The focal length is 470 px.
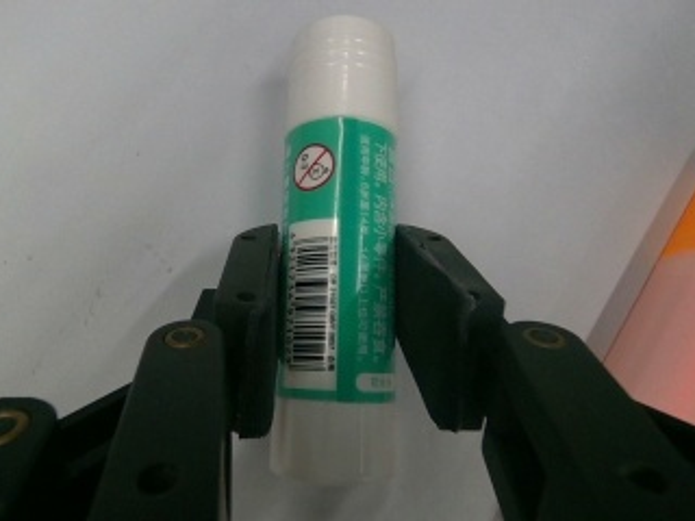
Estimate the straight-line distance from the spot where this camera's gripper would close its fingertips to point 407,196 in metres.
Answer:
0.030

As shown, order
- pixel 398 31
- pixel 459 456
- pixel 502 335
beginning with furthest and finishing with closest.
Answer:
pixel 398 31 > pixel 459 456 > pixel 502 335

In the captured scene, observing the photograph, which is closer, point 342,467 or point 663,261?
point 342,467

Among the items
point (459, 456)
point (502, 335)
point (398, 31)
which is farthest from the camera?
point (398, 31)

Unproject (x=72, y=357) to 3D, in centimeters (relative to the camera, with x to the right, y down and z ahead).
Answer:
(-6.1, 2.1, 9.9)

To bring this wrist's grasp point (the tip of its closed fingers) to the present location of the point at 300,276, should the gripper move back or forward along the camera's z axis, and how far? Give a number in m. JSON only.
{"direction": "back", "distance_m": 0.030}

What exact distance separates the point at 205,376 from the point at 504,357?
0.041m

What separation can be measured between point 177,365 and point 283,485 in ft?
0.182

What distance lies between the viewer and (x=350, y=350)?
82mm

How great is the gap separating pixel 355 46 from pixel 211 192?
0.047 metres

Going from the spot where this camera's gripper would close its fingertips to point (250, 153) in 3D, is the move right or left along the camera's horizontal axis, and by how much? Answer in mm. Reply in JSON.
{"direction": "left", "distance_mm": 24}

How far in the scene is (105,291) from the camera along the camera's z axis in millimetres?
103

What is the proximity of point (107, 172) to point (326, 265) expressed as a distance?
0.064m

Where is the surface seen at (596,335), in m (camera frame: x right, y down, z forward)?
(0.062, 0.019, 0.124)

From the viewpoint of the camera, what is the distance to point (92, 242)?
0.344ft

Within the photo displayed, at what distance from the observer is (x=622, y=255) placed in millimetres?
131

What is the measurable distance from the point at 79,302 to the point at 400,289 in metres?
0.072

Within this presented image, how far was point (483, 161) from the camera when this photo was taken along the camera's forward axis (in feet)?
0.422

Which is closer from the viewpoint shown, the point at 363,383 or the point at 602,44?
the point at 363,383

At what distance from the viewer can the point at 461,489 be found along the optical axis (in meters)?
0.110

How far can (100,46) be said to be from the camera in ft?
0.377

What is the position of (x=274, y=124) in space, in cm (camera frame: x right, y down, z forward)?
(-1.9, -3.5, 12.0)

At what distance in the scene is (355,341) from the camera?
82 millimetres

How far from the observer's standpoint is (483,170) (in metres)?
0.128

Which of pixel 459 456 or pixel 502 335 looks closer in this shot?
pixel 502 335

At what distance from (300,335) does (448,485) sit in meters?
0.056

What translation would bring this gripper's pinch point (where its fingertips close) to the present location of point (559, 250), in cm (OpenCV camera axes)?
(5.5, -1.0, 1.3)
